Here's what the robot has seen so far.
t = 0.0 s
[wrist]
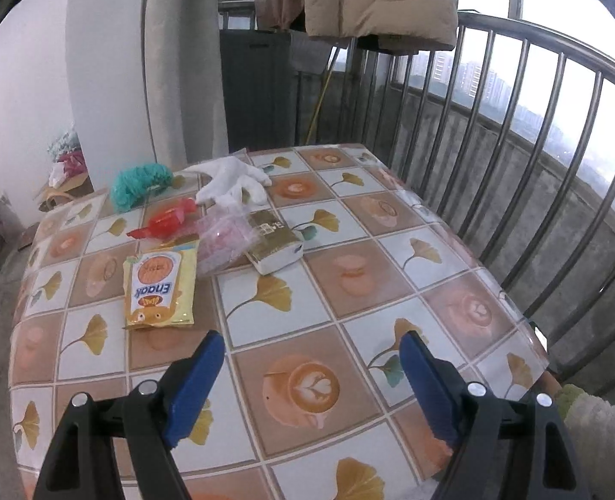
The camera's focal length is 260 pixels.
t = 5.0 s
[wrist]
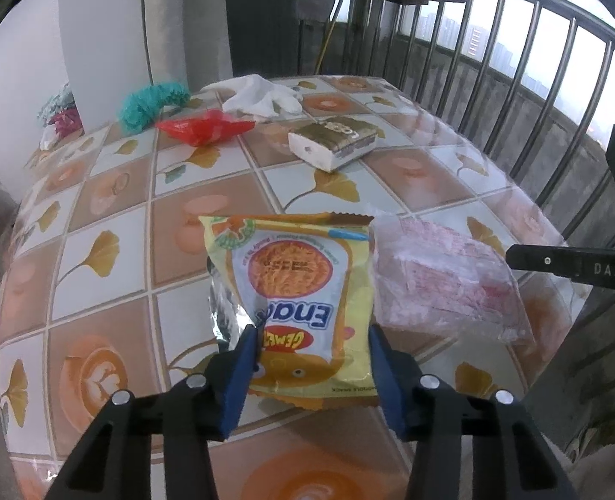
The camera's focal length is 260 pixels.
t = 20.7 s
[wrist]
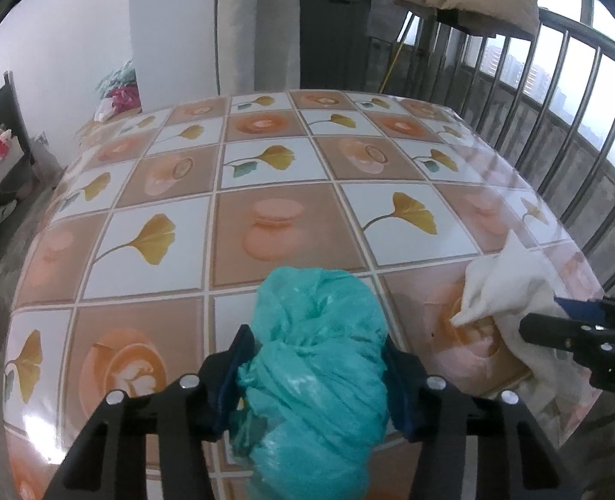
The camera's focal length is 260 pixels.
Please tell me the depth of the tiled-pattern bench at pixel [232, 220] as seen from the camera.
Roughly 7.2 inches.
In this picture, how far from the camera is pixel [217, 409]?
I'd estimate 2.5 inches.
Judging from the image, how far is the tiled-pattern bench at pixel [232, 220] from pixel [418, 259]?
I get 5.2 inches.
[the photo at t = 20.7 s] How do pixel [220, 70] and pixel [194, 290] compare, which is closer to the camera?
Should be pixel [194, 290].
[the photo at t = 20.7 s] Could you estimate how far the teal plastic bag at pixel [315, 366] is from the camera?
3.2 inches.
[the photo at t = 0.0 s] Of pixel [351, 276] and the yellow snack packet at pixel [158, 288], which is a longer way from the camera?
Probably pixel [351, 276].
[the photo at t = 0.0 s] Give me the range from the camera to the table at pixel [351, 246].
I'd say 12.4 inches.
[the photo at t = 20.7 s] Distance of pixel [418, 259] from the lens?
Depth: 6.6 inches.
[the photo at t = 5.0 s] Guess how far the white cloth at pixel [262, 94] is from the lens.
Roughly 12.9 inches from the viewpoint.
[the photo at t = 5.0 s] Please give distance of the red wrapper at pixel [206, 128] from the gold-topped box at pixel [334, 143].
Approximately 5.3 inches.
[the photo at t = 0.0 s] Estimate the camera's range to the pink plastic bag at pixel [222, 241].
The pink plastic bag at pixel [222, 241] sits about 11.1 inches away.
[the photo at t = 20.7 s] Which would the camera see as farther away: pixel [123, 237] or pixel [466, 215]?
Pixel [466, 215] is deeper.
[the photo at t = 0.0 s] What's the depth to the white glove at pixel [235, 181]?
Estimated at 15.5 inches.
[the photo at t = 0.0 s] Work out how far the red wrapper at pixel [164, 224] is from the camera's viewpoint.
Around 11.3 inches.
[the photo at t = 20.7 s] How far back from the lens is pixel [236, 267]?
It's roughly 6.1 inches from the lens.
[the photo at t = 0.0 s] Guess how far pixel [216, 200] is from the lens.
Pixel [216, 200] sits about 14.5 inches away.
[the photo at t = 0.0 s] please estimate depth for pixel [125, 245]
Close to 11.7 inches.
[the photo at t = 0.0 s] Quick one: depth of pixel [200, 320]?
It's 8.9 inches away.
